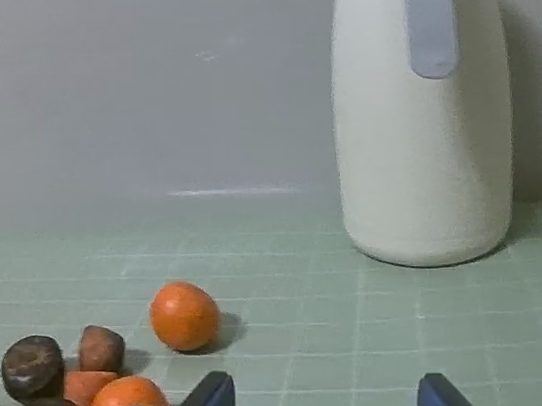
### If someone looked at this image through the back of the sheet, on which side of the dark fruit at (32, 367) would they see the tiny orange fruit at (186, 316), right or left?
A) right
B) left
B

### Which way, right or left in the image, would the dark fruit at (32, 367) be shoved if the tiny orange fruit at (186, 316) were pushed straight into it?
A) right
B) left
B

